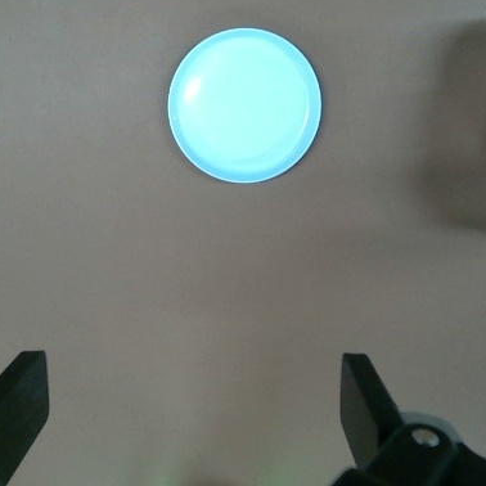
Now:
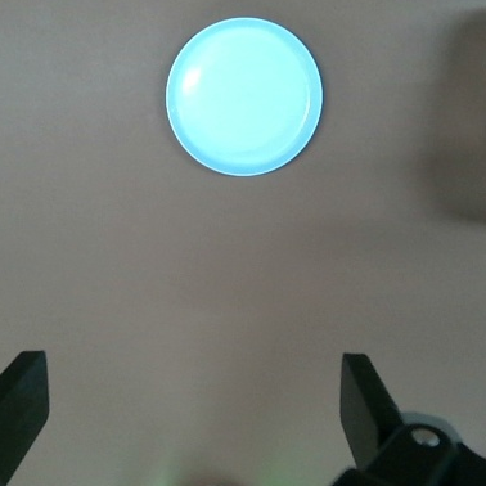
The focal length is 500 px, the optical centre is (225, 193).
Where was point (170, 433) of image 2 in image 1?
[171, 439]
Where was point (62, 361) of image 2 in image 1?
[64, 367]
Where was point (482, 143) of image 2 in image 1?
[479, 151]
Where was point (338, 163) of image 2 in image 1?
[337, 171]
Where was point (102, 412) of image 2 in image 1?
[103, 417]
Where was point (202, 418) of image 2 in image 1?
[203, 423]
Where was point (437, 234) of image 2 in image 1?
[435, 240]
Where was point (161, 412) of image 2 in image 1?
[162, 417]
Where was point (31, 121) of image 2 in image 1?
[36, 129]
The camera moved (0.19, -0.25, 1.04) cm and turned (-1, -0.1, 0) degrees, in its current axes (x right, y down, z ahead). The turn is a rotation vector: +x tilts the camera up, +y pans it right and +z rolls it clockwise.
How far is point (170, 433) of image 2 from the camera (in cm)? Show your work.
Same point in image 1: (171, 439)
Lens distortion: small
Without the rotation = (171, 439) rotated by (1, 0.1, 0) degrees = (172, 428)
Disparity in y = 428 - 433 = -5 px, too small to triangulate
Estimated depth: about 69.6 cm
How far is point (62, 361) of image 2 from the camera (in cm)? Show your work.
Same point in image 1: (64, 367)
Lens distortion: small
Without the rotation = (64, 367) rotated by (1, 0.1, 0) degrees = (66, 357)
Disparity in x = 66 - 62 = 4 px, too small to triangulate
Estimated depth: about 68.5 cm
